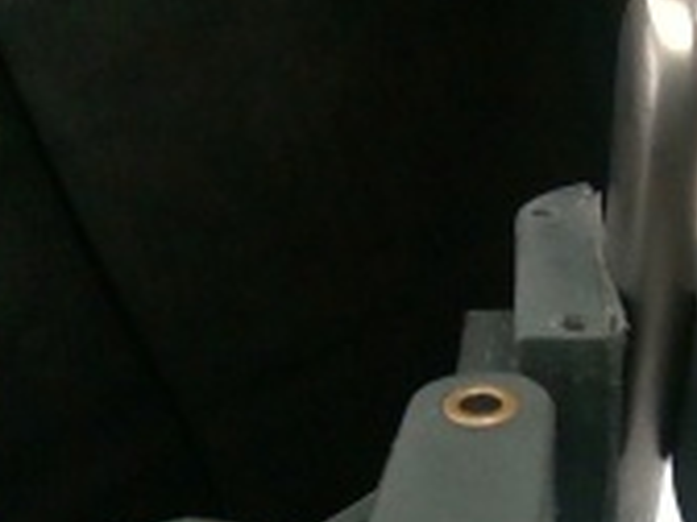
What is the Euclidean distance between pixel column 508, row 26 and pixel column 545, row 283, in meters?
about 1.323 m
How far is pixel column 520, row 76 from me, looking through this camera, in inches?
about 53.8 in
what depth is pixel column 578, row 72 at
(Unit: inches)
about 55.7 in
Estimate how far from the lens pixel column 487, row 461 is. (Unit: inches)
about 2.6 in
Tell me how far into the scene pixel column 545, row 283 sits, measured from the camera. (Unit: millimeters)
about 87 mm
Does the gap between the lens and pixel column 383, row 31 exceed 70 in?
no
